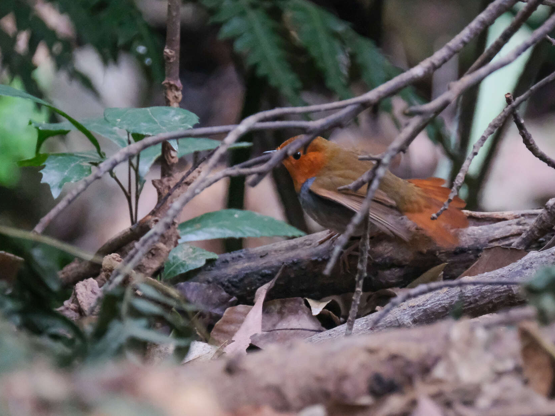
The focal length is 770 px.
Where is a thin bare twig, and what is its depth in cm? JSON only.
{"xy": [144, 145], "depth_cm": 51.8}
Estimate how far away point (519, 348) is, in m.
0.48
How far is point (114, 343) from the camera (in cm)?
49.1
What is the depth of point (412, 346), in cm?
48.1
